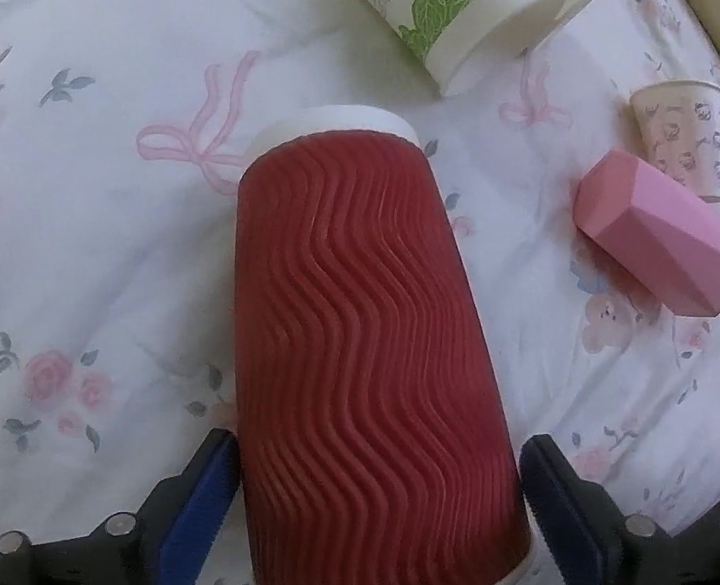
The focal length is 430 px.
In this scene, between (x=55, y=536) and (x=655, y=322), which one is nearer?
(x=55, y=536)

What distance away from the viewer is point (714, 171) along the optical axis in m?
0.177

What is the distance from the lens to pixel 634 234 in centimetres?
16.8

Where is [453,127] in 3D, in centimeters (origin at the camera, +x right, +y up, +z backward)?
(4.1, 7.5, -18.0)

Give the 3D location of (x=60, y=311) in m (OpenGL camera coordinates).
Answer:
(-0.100, -0.004, -0.117)

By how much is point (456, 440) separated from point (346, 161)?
7.0 cm

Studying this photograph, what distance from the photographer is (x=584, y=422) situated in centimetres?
17.8

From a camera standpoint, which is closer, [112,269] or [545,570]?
[112,269]

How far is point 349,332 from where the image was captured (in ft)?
0.294

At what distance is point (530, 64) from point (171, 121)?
7.21 inches

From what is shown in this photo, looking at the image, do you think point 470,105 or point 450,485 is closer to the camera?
point 450,485

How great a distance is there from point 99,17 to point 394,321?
6.88 inches

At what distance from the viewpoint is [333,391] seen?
87 millimetres

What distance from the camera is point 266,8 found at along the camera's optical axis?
0.154 m

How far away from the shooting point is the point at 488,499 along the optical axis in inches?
3.26

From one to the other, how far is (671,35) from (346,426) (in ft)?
1.307

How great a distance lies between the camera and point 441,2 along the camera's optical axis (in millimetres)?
128

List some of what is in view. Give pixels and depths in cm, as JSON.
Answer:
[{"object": "red ribbed paper cup", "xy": [370, 381], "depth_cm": 8.6}]
